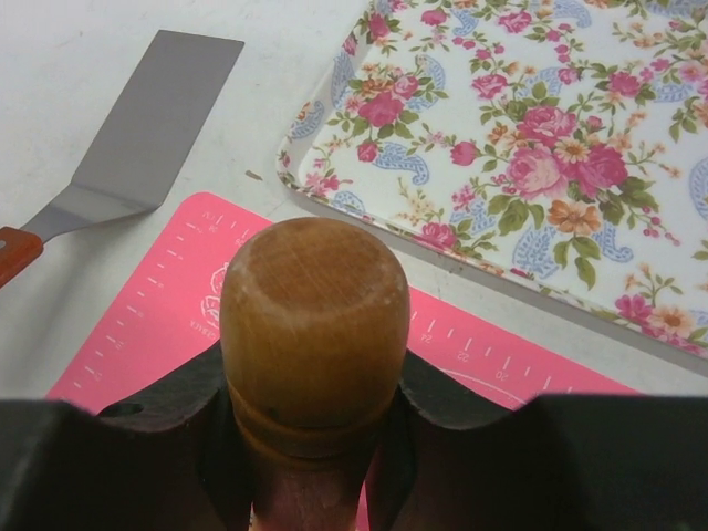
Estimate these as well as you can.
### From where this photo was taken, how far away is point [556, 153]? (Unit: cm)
about 26.5 cm

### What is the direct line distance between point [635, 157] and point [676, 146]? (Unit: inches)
about 0.9 in

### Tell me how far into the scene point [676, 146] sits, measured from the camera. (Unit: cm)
about 26.0 cm

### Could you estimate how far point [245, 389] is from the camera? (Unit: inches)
about 3.0 in

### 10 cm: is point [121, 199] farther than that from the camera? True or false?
true

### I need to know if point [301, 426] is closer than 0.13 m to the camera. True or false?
true

